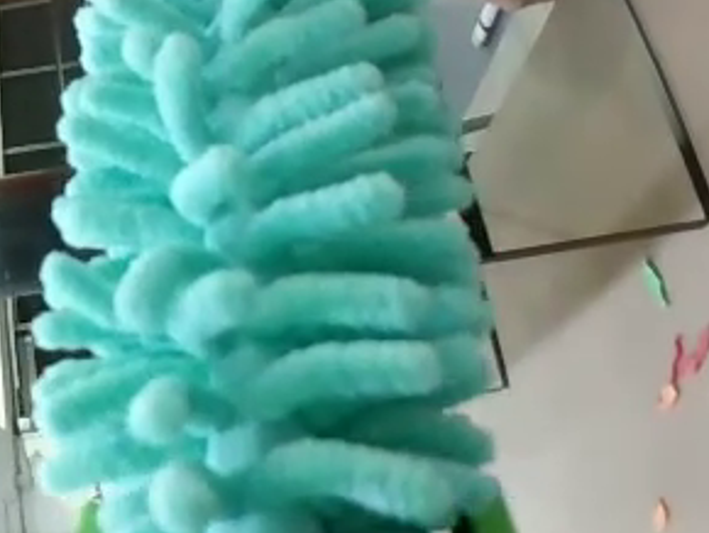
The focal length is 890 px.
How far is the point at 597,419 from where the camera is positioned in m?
0.659

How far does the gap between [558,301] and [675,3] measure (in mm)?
287

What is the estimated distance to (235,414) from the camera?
0.353 ft

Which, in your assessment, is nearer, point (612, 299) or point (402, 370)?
point (402, 370)

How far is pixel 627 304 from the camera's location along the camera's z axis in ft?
1.951

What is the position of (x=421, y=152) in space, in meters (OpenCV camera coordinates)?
(0.010, -0.015, 0.122)

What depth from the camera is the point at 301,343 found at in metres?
0.112

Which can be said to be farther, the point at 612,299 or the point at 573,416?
the point at 573,416

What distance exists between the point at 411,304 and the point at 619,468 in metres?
0.574

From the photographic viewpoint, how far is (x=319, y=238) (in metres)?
0.114

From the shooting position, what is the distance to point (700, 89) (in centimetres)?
47.2

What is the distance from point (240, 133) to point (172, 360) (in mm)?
32

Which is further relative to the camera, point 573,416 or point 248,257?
point 573,416

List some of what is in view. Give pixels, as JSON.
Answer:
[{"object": "duster", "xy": [260, 287]}]

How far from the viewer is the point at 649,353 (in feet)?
1.879

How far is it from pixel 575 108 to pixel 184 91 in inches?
21.52

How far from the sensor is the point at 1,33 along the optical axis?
17.415ft

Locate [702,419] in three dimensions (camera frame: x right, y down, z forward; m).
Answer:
(0.216, 0.090, 0.516)
